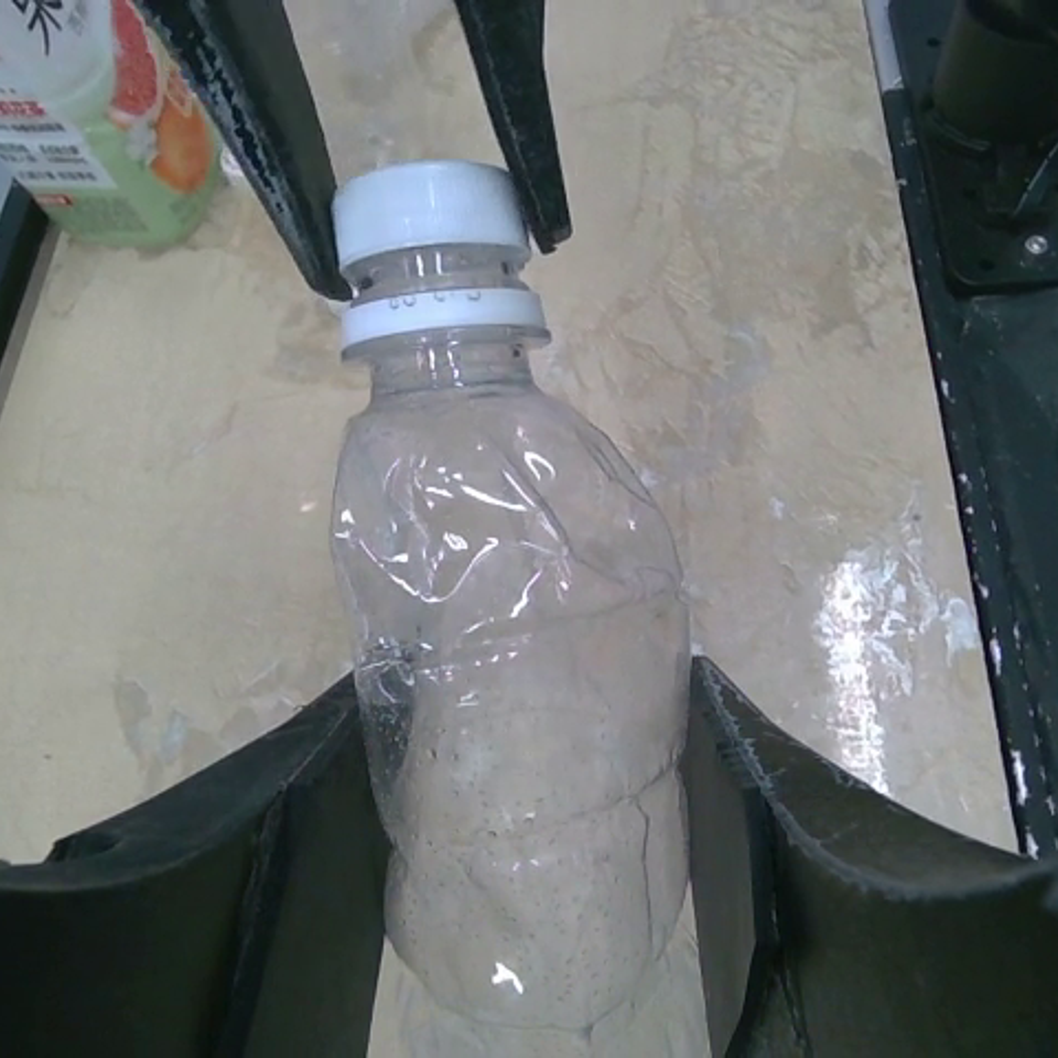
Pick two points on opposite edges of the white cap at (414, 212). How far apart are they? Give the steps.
Real span ≈ 2.6 cm
Opposite edges: (333, 217), (518, 206)
Apparent span = √((518 − 333)² + (217 − 206)²) = 185 px
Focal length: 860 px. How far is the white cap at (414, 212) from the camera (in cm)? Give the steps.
Distance = focal length × real span / apparent span = 860 × 2.6 / 185 = 12.1 cm
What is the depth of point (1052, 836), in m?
0.285
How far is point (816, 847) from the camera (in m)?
0.072
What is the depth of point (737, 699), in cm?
12.2
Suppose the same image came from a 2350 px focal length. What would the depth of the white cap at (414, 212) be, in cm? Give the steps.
Distance = focal length × real span / apparent span = 2350 × 2.6 / 185 = 33.0 cm
